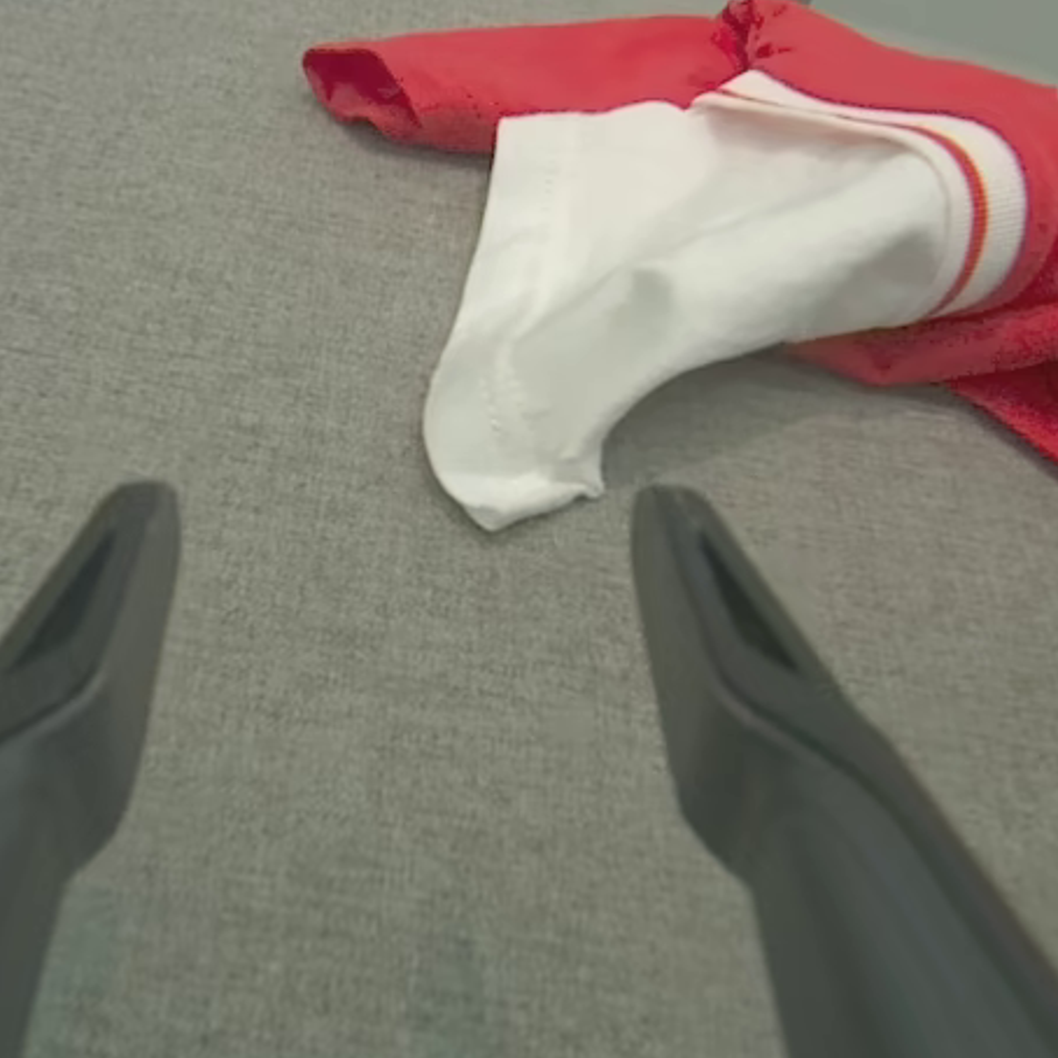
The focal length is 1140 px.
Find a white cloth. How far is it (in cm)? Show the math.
Location: (767, 217)
Endpoints: (439, 363), (930, 116)
Span in the image = sqrt((930 - 439)^2 + (363 - 116)^2) = 550 px
Real span ≈ 10.2 cm
Distance = focal length * real span / span in the image = 1140 * 10.2 / 550 = 21.1 cm
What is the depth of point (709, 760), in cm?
8.1
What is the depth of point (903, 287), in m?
0.202
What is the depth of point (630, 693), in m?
0.175
